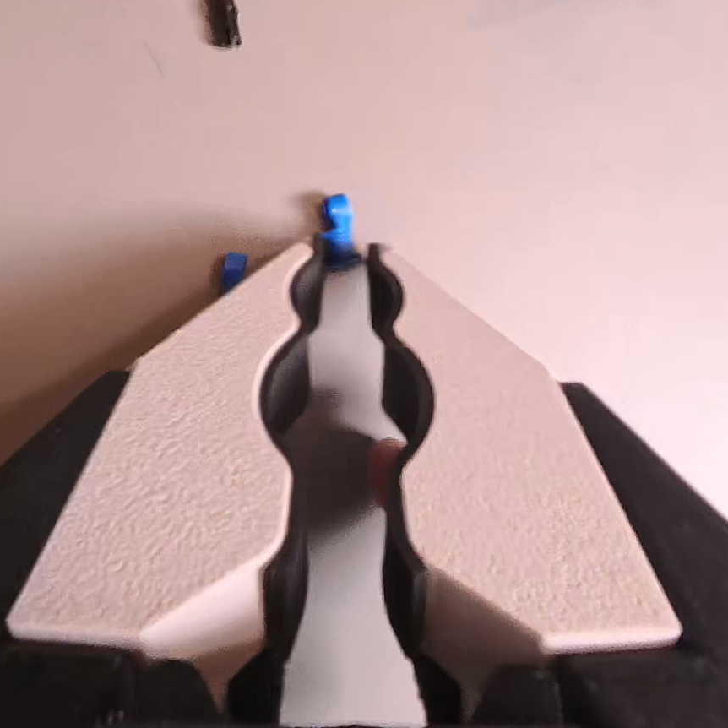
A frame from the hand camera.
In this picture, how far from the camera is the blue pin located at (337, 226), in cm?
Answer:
15.2 cm
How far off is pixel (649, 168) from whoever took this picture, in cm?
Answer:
16.7 cm
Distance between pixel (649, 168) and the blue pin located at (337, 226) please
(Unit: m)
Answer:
0.080 m
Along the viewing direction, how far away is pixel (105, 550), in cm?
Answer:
7.2 cm
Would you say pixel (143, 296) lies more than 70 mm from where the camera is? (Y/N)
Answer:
Y
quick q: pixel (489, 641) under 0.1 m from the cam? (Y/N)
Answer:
Y
